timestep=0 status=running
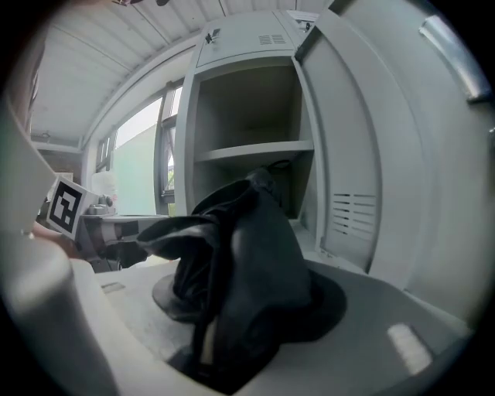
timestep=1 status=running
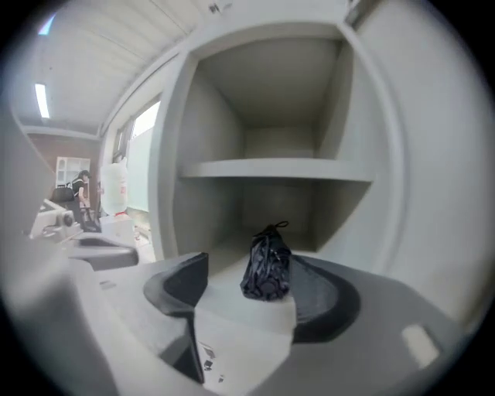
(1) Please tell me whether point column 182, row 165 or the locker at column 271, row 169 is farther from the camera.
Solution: Point column 182, row 165
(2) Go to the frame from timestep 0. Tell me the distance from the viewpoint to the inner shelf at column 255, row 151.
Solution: ~245mm
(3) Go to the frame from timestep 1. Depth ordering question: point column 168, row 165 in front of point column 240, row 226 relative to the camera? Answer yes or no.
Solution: Yes
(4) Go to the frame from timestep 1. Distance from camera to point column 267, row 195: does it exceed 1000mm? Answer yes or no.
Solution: No
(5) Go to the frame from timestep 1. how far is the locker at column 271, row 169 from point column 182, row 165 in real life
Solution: ~136mm
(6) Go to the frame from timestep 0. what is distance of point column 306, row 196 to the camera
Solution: ~310mm
